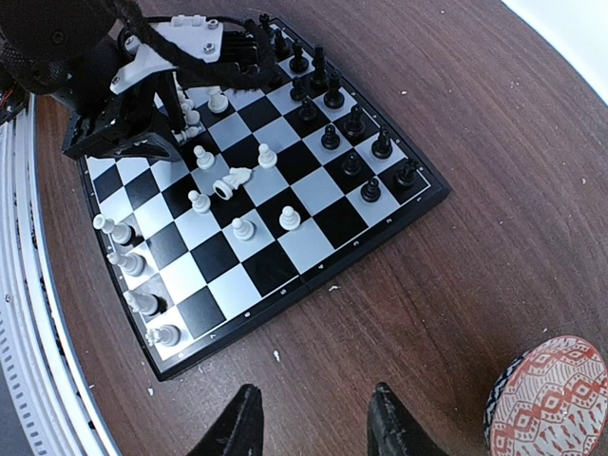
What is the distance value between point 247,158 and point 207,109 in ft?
0.241

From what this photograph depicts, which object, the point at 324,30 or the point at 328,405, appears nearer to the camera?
the point at 328,405

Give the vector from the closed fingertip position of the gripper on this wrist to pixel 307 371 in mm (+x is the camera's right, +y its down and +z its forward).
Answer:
(-3, 57, 137)

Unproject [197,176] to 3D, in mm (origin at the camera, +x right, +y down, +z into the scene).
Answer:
(-96, -42, 265)

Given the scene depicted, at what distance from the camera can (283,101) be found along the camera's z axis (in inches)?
11.15

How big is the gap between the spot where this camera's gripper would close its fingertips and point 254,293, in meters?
0.147

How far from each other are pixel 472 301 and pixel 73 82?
12.96 inches

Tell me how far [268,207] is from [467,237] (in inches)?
6.66

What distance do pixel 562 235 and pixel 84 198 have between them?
0.491 meters

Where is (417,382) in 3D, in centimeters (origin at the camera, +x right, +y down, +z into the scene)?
(8.4, 12.2, 22.1)

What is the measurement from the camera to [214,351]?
0.227m

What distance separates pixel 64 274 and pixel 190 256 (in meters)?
0.160

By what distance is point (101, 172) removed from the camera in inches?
10.80

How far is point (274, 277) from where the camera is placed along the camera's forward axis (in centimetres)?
23.6

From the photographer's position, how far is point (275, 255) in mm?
241

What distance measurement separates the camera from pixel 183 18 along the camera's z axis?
6.56 inches

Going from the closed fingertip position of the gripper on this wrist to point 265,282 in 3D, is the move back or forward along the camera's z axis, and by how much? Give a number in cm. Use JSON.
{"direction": "forward", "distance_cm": 14.3}

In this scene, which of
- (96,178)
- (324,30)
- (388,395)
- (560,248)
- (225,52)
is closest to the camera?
(388,395)

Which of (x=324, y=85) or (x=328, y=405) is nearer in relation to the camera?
(x=328, y=405)

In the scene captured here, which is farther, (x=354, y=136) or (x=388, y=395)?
(x=354, y=136)

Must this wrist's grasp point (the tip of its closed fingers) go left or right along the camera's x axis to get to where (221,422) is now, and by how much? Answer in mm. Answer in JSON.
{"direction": "left", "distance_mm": 23}

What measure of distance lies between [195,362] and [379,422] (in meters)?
0.186

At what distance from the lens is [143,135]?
195 millimetres

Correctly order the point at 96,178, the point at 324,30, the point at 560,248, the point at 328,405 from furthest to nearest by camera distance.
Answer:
1. the point at 324,30
2. the point at 96,178
3. the point at 560,248
4. the point at 328,405

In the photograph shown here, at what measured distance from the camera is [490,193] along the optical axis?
264 mm

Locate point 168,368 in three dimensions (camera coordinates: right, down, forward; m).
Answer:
(-0.109, 0.110, 0.217)

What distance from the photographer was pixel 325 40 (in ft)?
1.082
